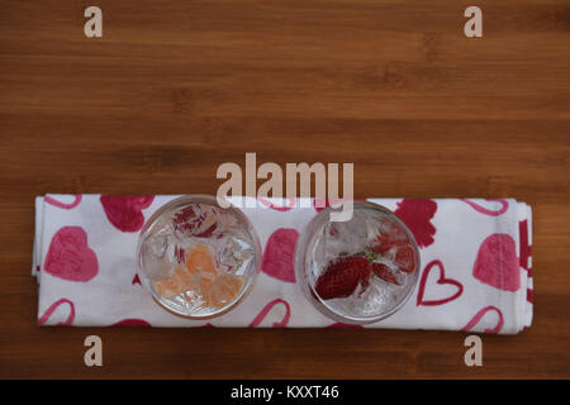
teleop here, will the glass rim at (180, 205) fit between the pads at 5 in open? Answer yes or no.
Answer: yes
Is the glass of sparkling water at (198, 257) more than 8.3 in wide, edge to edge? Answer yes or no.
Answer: no
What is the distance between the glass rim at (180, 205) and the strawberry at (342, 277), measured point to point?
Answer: 4.9 in
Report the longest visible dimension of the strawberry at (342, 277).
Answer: 1.6 in
